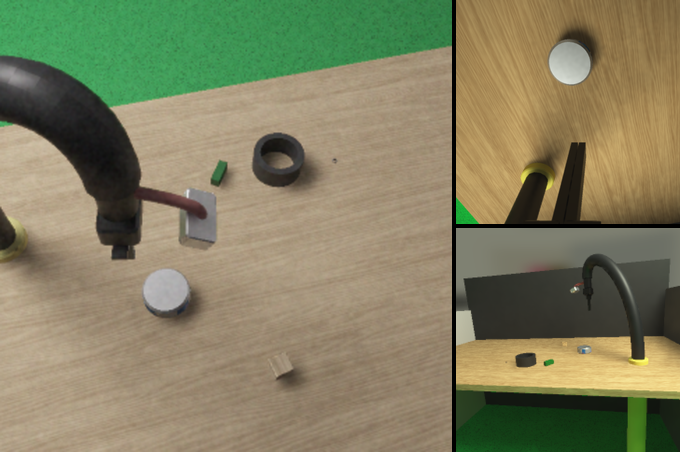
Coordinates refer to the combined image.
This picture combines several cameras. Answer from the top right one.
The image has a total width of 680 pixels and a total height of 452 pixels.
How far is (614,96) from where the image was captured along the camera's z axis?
1.217ft

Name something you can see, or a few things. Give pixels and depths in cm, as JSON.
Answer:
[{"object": "can", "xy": [570, 62], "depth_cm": 32.0}]

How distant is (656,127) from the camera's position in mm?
387

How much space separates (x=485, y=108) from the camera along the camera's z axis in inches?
17.00

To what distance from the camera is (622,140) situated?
41.6 cm

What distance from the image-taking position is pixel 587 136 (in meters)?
0.426

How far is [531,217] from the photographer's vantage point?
1.186ft

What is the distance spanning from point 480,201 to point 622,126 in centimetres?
49.7

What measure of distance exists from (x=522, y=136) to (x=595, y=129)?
18.3 centimetres

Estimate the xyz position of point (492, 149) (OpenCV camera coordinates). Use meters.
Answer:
(-0.191, 0.097, 0.482)

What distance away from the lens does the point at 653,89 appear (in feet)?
1.149

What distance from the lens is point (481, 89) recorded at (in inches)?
16.20

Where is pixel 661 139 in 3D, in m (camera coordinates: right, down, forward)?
(0.238, 0.071, 0.399)
